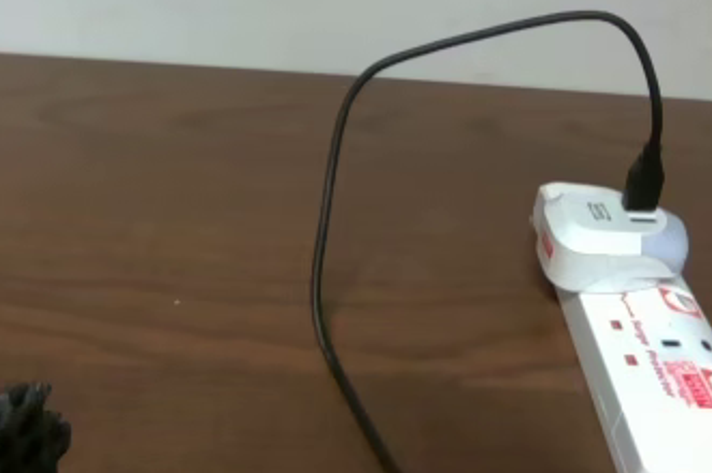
Q1. Which direction and how far sideways to align the fingertips with the socket at (x=654, y=357)? Roughly is fine. Reply in plain English.
A1. For the socket at (x=654, y=357): 12 cm right.

Q2. How far in front of the end effector tip, along its axis, is the socket at (x=654, y=357)? Roughly is fine. Reply in plain English.
A2. 17 cm more.

